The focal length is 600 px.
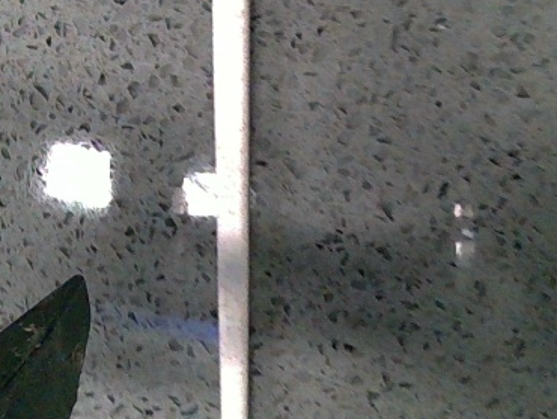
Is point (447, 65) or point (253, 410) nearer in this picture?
point (447, 65)

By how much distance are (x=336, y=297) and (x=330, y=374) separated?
1.8 centimetres

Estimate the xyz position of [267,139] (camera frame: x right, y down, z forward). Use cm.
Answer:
(-0.2, -1.4, 11.9)

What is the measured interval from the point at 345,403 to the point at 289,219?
4.3 cm

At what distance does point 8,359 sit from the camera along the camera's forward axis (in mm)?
78

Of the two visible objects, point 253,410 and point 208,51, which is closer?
point 208,51

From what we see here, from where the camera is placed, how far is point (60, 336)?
88 millimetres

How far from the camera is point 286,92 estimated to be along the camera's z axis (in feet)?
0.380

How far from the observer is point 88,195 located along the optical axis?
123 mm

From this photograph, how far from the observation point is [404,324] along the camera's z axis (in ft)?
0.422

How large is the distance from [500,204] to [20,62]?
0.100 metres

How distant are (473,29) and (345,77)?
26 mm

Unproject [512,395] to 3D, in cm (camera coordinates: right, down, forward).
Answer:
(5.0, 4.0, 13.2)

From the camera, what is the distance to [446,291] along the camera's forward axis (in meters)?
0.126

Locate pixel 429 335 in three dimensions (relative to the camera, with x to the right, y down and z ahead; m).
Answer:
(0.032, 0.026, 0.129)

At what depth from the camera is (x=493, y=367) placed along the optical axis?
130mm

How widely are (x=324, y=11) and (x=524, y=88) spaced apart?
0.135 feet

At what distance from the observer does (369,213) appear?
12.2 cm

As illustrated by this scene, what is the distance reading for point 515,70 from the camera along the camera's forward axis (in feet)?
0.370
